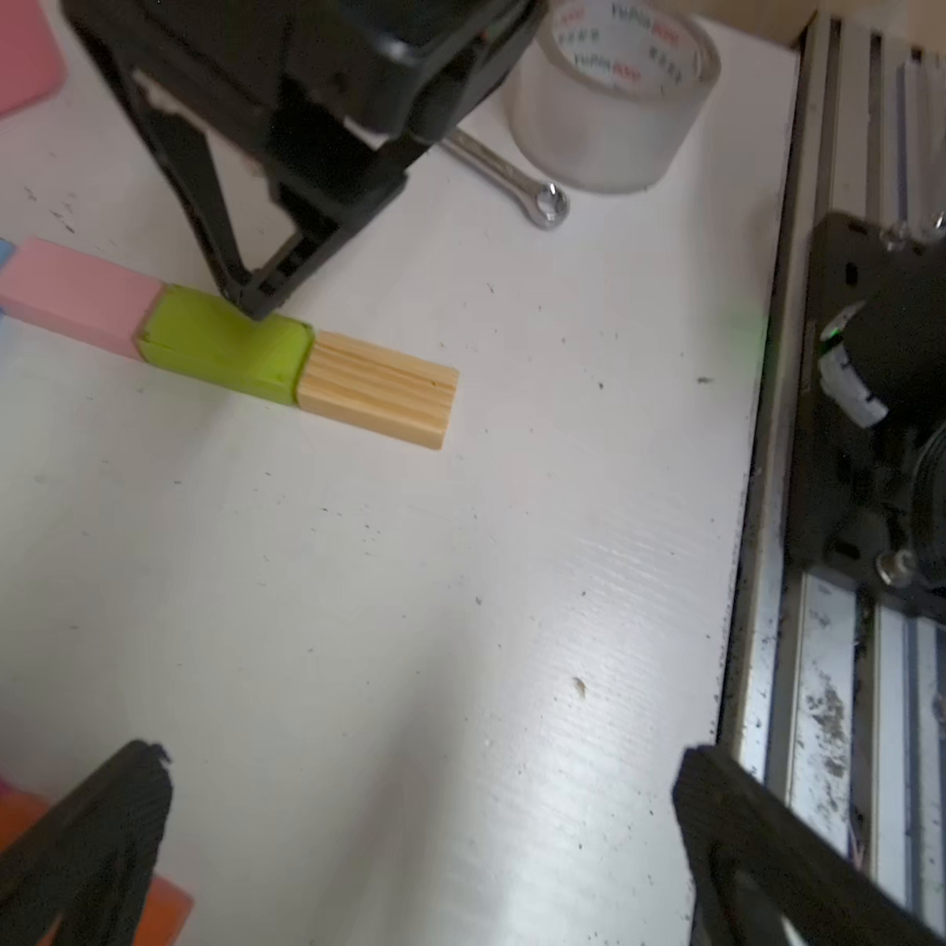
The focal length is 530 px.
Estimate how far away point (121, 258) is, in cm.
23.0
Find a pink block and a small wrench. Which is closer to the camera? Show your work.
Pink block: pixel (56, 287), depth ≈ 20.5 cm
Small wrench: pixel (540, 195), depth ≈ 26.5 cm
Compare the depths: 20.5 < 26.5
Closer: pink block
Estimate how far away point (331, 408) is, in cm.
20.6
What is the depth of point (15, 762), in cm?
15.7
